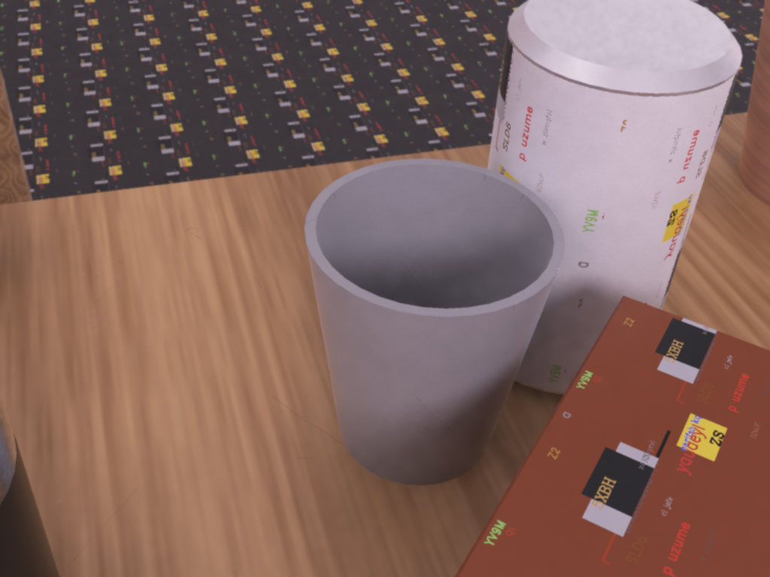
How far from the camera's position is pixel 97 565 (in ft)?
0.866

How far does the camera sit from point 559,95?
9.92 inches

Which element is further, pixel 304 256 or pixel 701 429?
pixel 304 256

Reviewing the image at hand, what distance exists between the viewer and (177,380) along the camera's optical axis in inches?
12.56

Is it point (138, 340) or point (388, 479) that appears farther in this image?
point (138, 340)

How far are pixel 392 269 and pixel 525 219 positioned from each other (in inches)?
1.92

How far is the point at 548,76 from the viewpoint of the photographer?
0.251 m

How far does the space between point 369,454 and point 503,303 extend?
3.06 inches

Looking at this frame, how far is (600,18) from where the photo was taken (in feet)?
0.877

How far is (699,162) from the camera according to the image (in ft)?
0.878

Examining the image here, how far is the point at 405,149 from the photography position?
2.151 metres

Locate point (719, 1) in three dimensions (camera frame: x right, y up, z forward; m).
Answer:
(1.029, 0.884, 2.884)

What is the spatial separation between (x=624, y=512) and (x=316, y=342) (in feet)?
0.512

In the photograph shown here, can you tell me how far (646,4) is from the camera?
0.905 feet

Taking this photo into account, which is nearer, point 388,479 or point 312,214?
point 312,214

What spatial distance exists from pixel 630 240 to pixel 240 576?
14.8 cm

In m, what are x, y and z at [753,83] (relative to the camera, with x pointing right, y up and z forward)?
(0.159, 0.089, 0.404)
